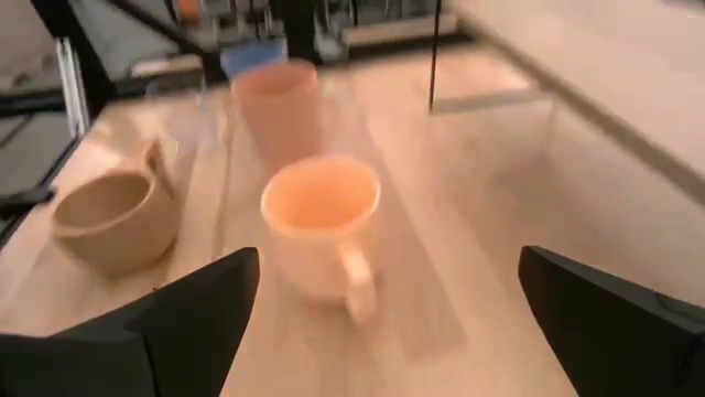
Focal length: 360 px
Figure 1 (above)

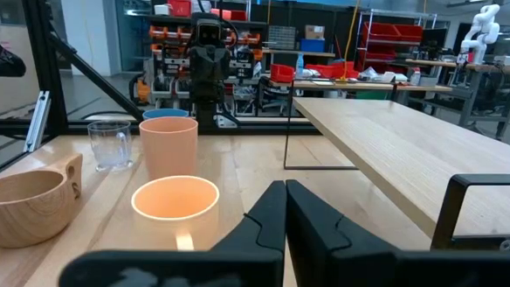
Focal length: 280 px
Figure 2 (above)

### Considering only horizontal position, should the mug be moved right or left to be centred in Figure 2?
right

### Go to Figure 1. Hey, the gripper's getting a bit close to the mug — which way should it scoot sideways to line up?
left

